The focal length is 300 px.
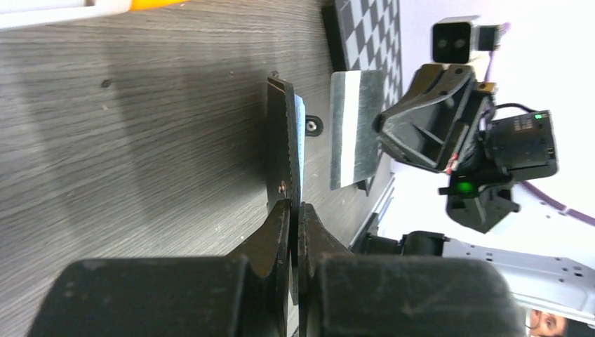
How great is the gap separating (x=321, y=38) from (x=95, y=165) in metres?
0.275

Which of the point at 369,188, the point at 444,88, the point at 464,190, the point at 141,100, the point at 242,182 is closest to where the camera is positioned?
the point at 141,100

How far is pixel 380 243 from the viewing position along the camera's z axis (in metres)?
0.566

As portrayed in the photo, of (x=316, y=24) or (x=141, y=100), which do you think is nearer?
(x=141, y=100)

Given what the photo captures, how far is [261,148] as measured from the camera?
10.35 inches

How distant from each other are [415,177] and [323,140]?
20.13 inches

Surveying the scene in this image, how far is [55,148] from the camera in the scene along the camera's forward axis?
0.128 metres

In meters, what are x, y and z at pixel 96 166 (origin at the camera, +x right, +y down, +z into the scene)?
(-0.096, -0.001, 0.144)

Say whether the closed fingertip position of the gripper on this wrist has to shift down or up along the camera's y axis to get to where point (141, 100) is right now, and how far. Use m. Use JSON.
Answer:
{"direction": "up", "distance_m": 0.055}

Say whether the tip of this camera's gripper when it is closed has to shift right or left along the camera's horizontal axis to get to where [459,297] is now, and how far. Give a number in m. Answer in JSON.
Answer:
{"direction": "right", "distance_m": 0.020}

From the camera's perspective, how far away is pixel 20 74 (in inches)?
4.56

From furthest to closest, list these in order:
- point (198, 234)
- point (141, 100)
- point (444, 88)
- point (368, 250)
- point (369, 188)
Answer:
point (368, 250) → point (369, 188) → point (444, 88) → point (198, 234) → point (141, 100)

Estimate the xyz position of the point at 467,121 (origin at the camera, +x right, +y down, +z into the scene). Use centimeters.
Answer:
(16.0, -4.5, 28.3)

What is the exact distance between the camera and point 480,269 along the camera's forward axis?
33 millimetres

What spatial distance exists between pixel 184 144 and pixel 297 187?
3.86 inches

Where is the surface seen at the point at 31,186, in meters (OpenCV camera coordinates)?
(-0.109, 0.007, 0.122)

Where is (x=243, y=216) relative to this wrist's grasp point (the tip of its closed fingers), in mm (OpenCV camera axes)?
(-41, 21, 102)

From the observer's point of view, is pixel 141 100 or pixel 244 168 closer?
pixel 141 100

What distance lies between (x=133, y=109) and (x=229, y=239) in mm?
123

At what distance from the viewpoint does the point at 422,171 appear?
787mm

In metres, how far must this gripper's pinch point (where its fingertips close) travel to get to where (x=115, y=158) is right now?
0.092

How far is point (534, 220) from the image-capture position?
1.199 ft

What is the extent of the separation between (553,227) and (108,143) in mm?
469

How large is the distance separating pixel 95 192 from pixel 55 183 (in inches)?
0.68

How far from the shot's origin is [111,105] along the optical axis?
147 mm

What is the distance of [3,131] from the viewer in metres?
0.113

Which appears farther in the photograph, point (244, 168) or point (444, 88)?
point (444, 88)
